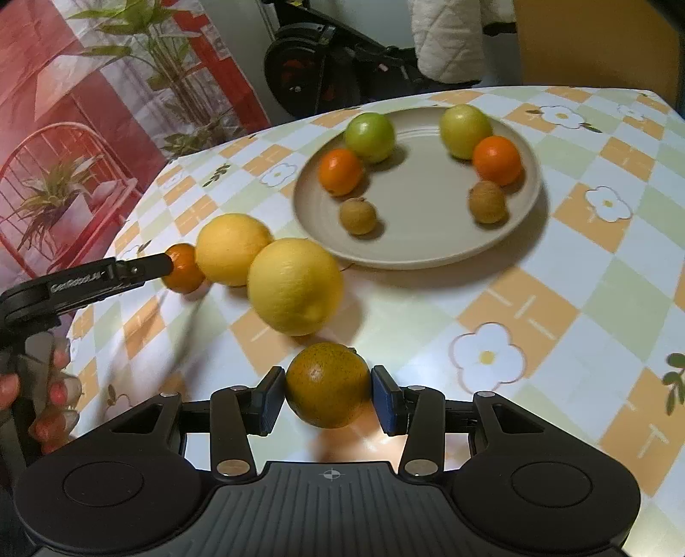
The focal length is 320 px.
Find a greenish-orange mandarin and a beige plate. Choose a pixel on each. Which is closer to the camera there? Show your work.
Greenish-orange mandarin: at (328, 386), depth ≈ 12.4 cm
Beige plate: at (410, 240), depth ≈ 21.0 cm
Depths: 12.4 < 21.0
Closer to the camera: greenish-orange mandarin
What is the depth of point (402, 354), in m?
0.175
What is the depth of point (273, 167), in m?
0.343
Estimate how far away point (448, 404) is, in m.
0.090
